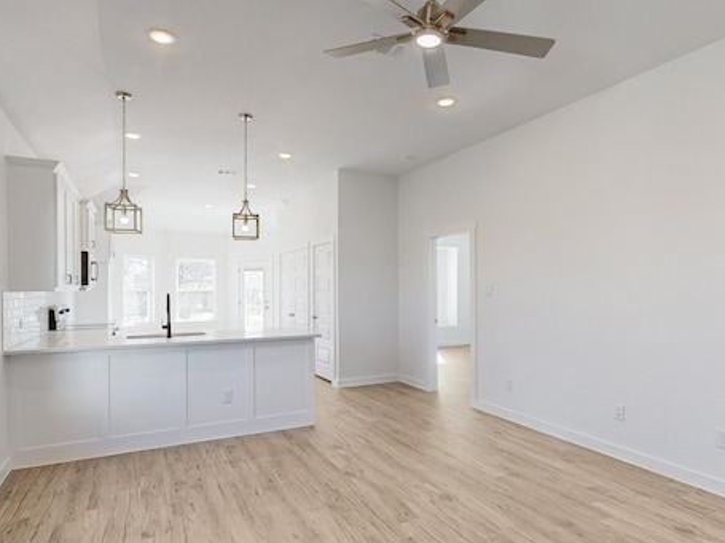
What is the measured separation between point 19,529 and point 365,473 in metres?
2.13

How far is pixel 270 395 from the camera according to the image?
4286 mm

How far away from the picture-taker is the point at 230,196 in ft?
25.8

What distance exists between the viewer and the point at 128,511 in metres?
2.71

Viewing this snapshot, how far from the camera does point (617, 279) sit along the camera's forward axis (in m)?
3.67

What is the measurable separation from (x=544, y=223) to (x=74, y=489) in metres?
4.38

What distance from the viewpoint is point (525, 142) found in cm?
451

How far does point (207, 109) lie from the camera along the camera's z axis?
4039mm

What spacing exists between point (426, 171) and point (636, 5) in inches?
134

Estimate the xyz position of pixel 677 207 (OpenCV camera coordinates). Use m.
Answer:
(2.27, -0.45, 3.28)

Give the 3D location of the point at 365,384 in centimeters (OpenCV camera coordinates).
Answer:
(4, 157, 616)

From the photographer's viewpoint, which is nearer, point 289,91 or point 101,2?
point 101,2

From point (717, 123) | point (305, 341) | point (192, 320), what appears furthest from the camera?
point (192, 320)

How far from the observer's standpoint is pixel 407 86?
11.9 ft

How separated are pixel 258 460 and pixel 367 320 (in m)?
2.97

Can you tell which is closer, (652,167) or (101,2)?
(101,2)

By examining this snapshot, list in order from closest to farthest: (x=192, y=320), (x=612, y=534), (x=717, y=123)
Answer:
(x=612, y=534), (x=717, y=123), (x=192, y=320)

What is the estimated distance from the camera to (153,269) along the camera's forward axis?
979 centimetres

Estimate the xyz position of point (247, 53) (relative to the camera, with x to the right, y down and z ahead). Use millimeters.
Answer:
(-780, -1476, 3098)

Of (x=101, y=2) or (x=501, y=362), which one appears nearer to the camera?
(x=101, y=2)

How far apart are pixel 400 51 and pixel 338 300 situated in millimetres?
3925

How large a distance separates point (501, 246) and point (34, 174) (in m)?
4.23

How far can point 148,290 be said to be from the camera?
9768 mm
